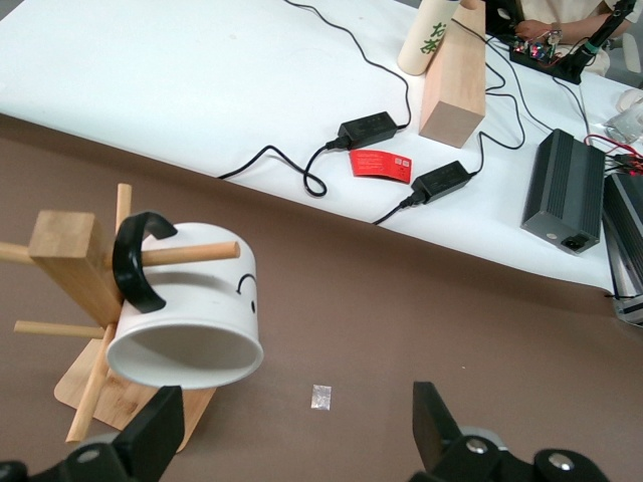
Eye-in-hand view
finger-to-cup at <192, 322> gap (cm): 8.6
